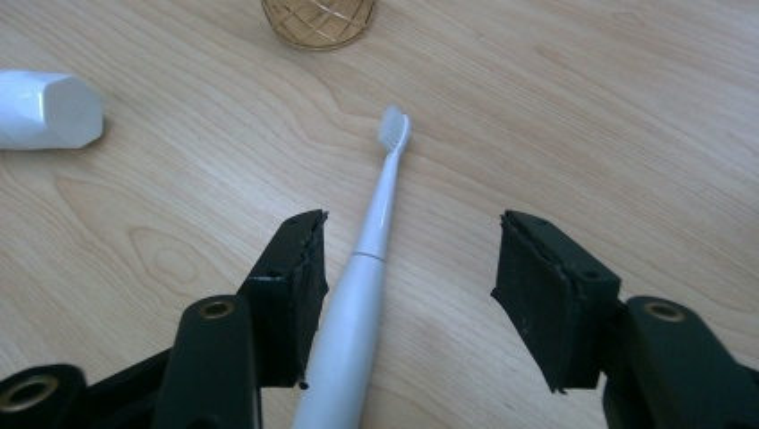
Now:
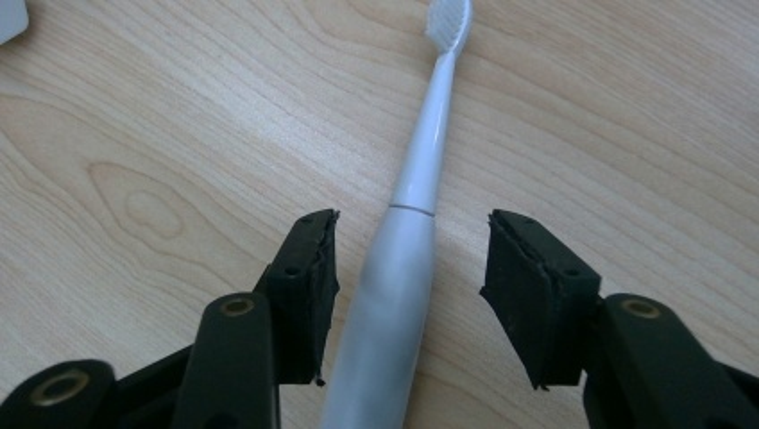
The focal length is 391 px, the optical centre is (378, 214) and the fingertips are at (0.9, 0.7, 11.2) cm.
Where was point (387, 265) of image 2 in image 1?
[348, 298]
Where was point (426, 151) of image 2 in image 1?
[379, 215]
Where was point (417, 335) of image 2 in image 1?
[370, 354]
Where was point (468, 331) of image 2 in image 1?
[414, 353]
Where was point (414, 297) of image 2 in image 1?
[368, 323]
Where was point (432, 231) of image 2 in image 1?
[383, 273]
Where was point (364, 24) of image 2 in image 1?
[338, 133]
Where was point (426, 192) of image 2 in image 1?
[379, 244]
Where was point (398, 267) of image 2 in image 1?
[356, 299]
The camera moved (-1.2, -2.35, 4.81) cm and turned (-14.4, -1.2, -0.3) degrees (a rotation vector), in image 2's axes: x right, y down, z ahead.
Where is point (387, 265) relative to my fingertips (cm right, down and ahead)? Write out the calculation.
Match in image 1: (348, 298)
Lens distortion: small
Corrected for the turn = (348, 298) rotated by (14.4, 1.2, 0.3) degrees = (357, 198)
Parallax in y = 198 - 265 = -67 px
Pixels from centre = 198 - 214 = -16 px
Depth = (focal length * move down - pixels from centre * move ahead) / parallax = (391 * (-2.35) - (-16) * 4.81) / (-67) = (-918.85 - (-76.96)) / (-67) = -841.89 / (-67) = 12.6 cm
Right of the camera = (x - centre x) * depth / focal length = (387 - 378) * 12.6 / 391 = 0.3 cm
Down from the camera = (y - centre y) * depth / focal length = (265 - 214) * 12.6 / 391 = 1.6 cm
From the fingertips = (right, down, depth) - fingertips = (0.3, 1.6, 12.6) - (0.9, 0.7, 11.2) = (-0.6, 0.9, 1.4) cm
Between the fingers? maybe
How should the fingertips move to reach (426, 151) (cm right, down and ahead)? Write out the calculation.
Match in image 1: (379, 215)
Lens distortion: small
Corrected for the turn = (379, 215) rotated by (14.4, 1.2, 0.3) degrees = (388, 115)
Parallax in x = 388 - 426 = -38 px
Pixels from centre = 388 - 378 = 10 px
Depth = (focal length * move right - pixels from centre * move ahead) / parallax = (391 * (-1.2) - 10 * 4.81) / (-38) = (-469.2 - 48.1) / (-38) = -517.3 / (-38) = 13.6 cm
Right of the camera = (x - centre x) * depth / focal length = (426 - 378) * 13.6 / 391 = 1.7 cm
Down from the camera = (y - centre y) * depth / focal length = (151 - 214) * 13.6 / 391 = -2.2 cm
From the fingertips = (right, down, depth) - fingertips = (1.7, -2.2, 13.6) - (0.9, 0.7, 11.2) = (0.8, -2.9, 2.4) cm
Between the fingers? no
